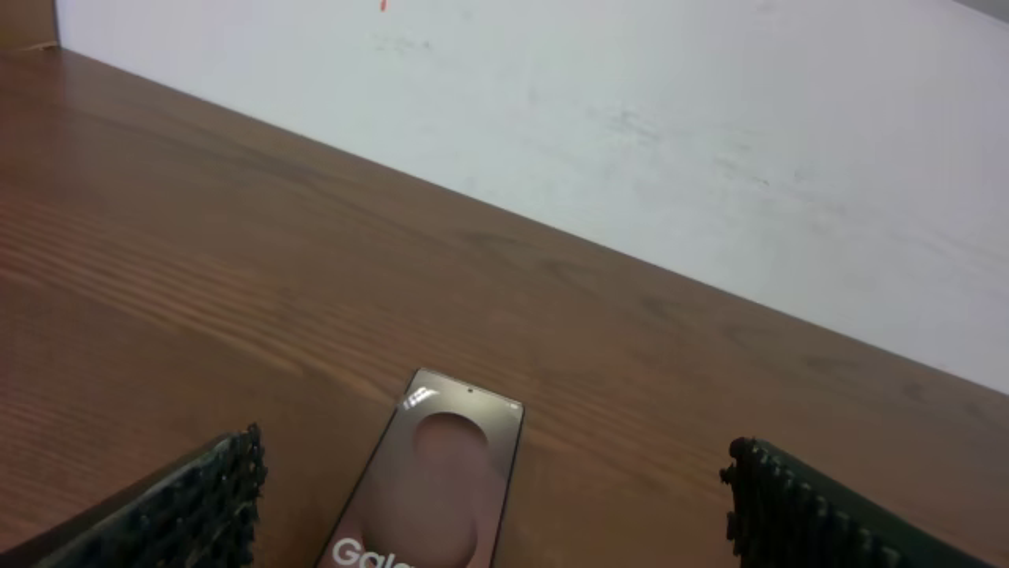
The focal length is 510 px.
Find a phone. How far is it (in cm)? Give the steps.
Pixel: (421, 513)
Endpoints: (366, 465), (502, 515)
Span in the image = √((502 - 366)² + (515 - 465)²) = 145 px
True span ≈ 7.9 cm
Depth = focal length × true span / span in the image = 510 × 7.9 / 145 = 27.8 cm
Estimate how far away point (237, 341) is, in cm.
31.6
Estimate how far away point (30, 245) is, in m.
0.322
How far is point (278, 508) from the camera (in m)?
0.242
